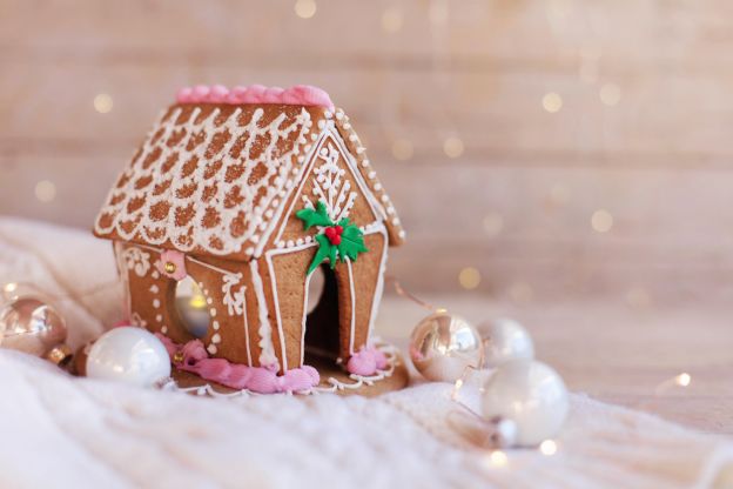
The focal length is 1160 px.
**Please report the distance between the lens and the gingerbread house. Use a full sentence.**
Looking through the camera, the gingerbread house is about 542 mm away.

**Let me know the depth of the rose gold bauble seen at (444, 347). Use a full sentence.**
The rose gold bauble seen at (444, 347) has a depth from the camera of 589 mm.

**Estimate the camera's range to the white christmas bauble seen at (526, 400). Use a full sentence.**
From the lens, the white christmas bauble seen at (526, 400) is about 503 mm away.

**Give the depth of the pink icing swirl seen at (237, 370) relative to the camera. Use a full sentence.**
The distance from the camera to the pink icing swirl seen at (237, 370) is 568 mm.

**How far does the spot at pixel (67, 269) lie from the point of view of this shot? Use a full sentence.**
From the viewpoint of this photo, the spot at pixel (67, 269) is 699 mm away.

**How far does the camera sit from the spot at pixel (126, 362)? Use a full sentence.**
The camera depth at the spot at pixel (126, 362) is 542 mm.

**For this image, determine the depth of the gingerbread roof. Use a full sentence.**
The distance from the camera to the gingerbread roof is 571 mm.

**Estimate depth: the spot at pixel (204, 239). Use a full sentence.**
The z-distance from the camera to the spot at pixel (204, 239) is 556 mm.

